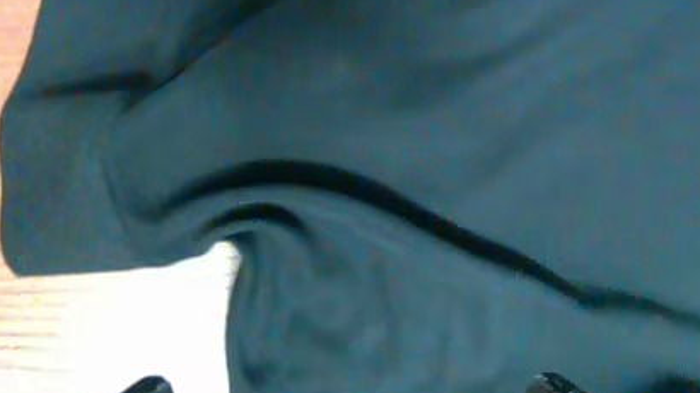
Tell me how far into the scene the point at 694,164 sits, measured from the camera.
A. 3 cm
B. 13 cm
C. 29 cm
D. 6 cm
C
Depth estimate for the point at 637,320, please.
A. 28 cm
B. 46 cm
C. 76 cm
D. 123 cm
A
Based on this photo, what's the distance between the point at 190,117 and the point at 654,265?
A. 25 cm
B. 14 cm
A
